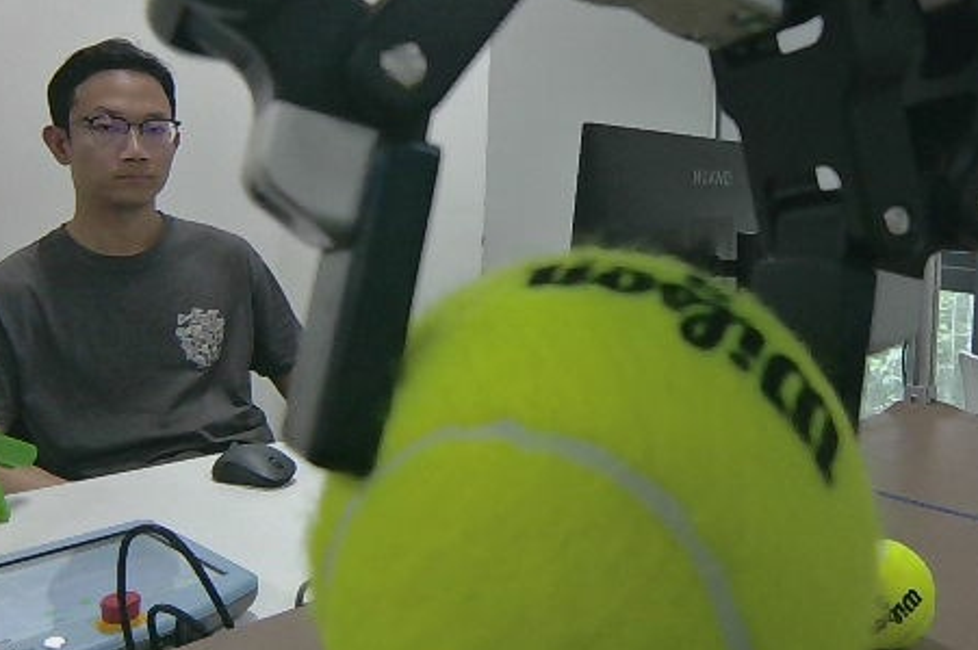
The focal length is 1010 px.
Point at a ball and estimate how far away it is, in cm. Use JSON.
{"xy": [608, 538], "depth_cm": 9.7}
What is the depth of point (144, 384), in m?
1.576
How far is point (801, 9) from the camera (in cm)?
14.9
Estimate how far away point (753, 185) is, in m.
0.166
